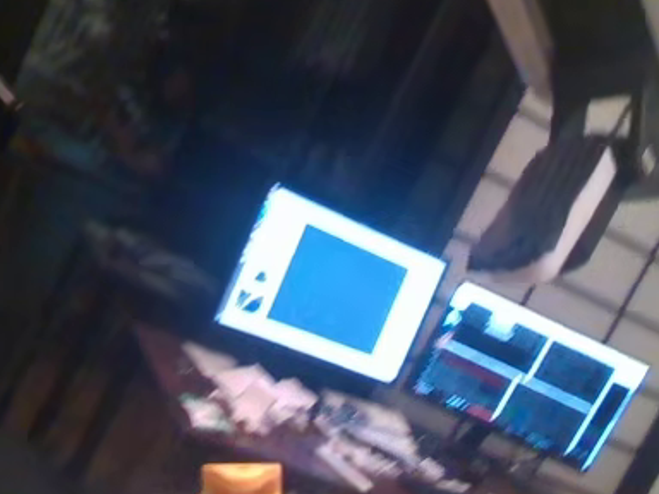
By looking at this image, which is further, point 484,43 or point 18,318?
point 484,43

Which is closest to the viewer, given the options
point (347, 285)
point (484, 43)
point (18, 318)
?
point (347, 285)

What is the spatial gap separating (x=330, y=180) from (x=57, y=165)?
68.8cm

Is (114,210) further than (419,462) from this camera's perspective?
Yes

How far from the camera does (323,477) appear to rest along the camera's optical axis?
1835 millimetres

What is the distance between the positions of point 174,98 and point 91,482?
95.5 cm

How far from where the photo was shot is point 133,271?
2469mm

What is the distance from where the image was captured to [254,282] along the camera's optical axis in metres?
2.113

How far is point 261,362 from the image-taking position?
2.265 meters

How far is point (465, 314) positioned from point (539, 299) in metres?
0.398

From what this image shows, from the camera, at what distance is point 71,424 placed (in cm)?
236.2

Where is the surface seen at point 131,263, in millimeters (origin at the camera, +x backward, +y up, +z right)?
(-2563, -40, -490)

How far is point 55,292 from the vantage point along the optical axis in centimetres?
253.3

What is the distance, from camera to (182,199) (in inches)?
102.40

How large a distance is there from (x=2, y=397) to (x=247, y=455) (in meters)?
0.959

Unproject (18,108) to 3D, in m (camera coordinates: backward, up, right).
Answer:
(-2.492, 0.331, -0.747)

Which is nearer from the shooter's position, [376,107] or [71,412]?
[71,412]

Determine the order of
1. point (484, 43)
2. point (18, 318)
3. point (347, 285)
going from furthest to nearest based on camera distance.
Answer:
point (484, 43) → point (18, 318) → point (347, 285)

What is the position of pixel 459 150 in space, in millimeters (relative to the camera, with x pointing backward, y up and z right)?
(-2801, 254, 340)

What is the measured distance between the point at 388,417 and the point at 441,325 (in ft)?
0.858

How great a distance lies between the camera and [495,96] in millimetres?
2799

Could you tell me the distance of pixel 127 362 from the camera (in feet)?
7.202

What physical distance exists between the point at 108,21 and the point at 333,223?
0.802 meters
